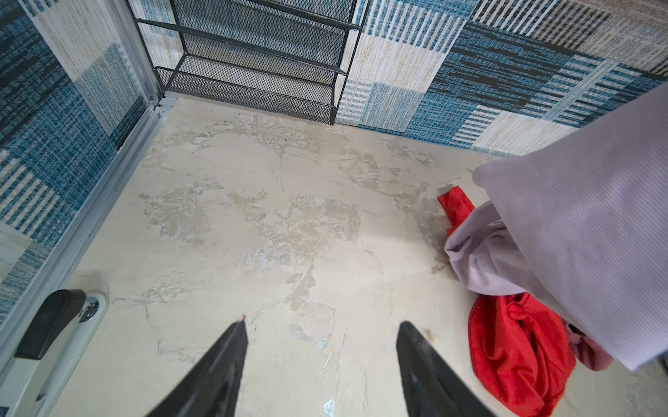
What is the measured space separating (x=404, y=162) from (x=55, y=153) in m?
0.654

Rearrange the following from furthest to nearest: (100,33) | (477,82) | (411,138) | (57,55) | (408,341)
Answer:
(411,138) → (477,82) → (100,33) → (57,55) → (408,341)

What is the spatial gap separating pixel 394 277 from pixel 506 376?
0.195 meters

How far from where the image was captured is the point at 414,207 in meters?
0.509

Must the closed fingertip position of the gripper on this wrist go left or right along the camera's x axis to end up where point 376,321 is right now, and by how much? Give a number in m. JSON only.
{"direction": "right", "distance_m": 0.089}

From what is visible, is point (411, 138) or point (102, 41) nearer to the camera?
point (102, 41)

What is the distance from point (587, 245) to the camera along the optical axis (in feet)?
0.582

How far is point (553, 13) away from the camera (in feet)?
1.420

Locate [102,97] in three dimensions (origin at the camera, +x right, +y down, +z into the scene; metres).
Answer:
(-0.407, -0.181, 0.435)

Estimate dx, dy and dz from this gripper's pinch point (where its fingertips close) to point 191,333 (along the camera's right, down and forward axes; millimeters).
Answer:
(-175, 117, 225)

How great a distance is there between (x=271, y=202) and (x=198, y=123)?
24.7 centimetres

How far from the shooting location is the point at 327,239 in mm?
430

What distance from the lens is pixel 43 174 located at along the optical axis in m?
0.348

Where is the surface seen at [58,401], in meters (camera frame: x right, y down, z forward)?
(-0.296, 0.211, 0.263)

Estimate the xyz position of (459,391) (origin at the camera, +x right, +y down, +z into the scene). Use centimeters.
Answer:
(3.5, 4.6, 6.0)

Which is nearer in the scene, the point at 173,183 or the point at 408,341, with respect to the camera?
the point at 408,341

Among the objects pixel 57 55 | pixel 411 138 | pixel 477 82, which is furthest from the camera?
pixel 411 138

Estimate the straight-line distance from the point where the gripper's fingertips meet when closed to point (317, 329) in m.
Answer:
0.287

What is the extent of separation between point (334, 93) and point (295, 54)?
0.109 m

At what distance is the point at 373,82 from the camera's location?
0.546 m

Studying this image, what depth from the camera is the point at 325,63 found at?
50.0 cm

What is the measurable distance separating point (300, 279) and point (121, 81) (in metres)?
0.521

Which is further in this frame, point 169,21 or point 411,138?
point 411,138

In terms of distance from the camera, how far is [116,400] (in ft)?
0.894

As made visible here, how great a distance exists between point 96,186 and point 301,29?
0.485m

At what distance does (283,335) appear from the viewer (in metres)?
0.339

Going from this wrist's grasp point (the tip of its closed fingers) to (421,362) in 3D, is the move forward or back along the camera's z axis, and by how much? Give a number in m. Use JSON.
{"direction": "back", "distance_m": 0.021}
